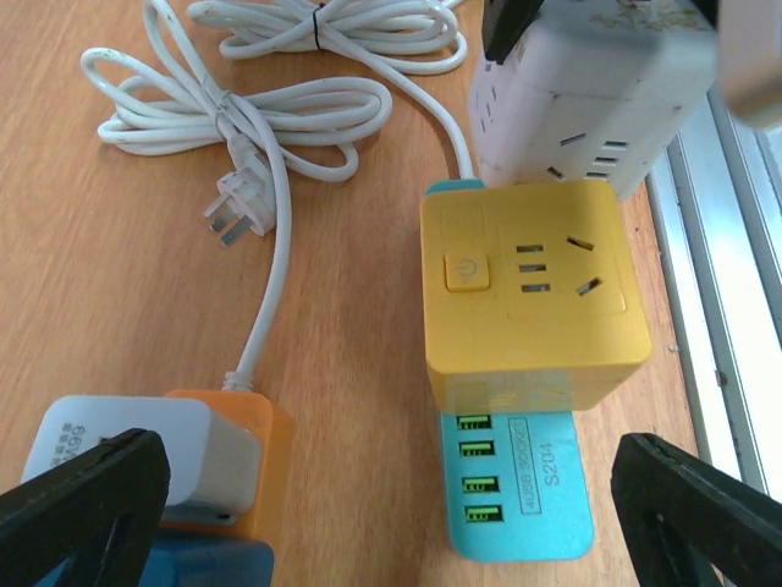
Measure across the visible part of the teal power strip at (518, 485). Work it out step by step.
True span ~ 4.8 cm
Edge pixels: (446, 491), (584, 481)
Span in pixels = sqrt((584 - 446)**2 + (491 - 481)**2) = 138 px
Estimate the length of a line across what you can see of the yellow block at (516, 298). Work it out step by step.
True span ~ 5.8 cm
Edge pixels: (424, 305), (637, 291)
Span in pixels = sqrt((637 - 424)**2 + (305 - 291)**2) = 213 px
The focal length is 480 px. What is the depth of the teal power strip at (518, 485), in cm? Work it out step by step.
Depth = focal length * true span / span in pixels = 480 * 4.8 / 138 = 16.7 cm
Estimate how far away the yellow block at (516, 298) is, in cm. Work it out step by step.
Depth = focal length * true span / span in pixels = 480 * 5.8 / 213 = 13.1 cm
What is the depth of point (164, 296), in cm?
24.5
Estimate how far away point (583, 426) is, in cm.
20.2
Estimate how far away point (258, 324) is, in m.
0.22
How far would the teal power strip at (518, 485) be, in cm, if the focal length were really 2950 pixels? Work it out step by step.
Depth = focal length * true span / span in pixels = 2950 * 4.8 / 138 = 102.6 cm
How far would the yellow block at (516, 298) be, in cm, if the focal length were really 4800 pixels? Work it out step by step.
Depth = focal length * true span / span in pixels = 4800 * 5.8 / 213 = 130.7 cm
